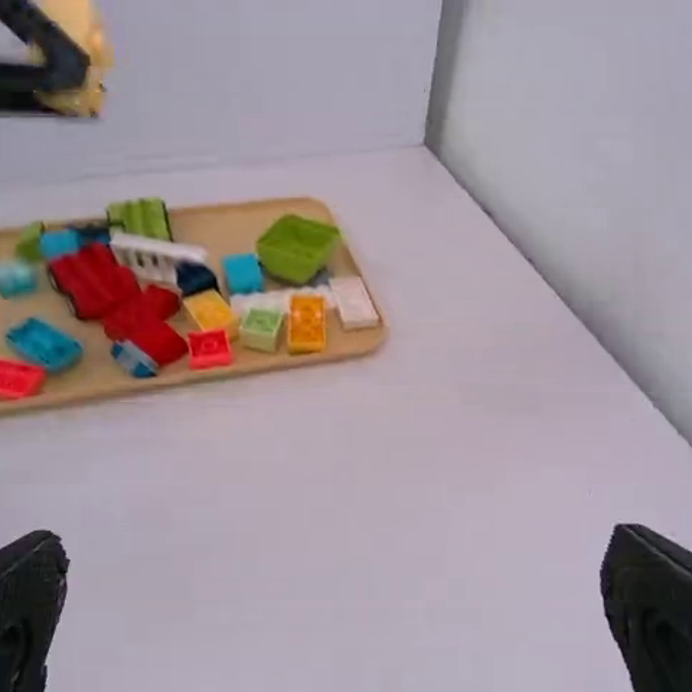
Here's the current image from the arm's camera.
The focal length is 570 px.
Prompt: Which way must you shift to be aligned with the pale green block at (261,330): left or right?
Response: The answer is left.

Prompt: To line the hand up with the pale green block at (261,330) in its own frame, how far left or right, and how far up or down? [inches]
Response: The gripper should go 2.6 inches to the left and 4.8 inches down.

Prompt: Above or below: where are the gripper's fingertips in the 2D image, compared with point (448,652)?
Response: In the 2D image, the gripper's fingertips are above point (448,652).

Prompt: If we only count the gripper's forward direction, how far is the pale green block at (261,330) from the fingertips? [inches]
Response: Looks like 14.7 inches.

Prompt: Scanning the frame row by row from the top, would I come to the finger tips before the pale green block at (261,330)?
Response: No.

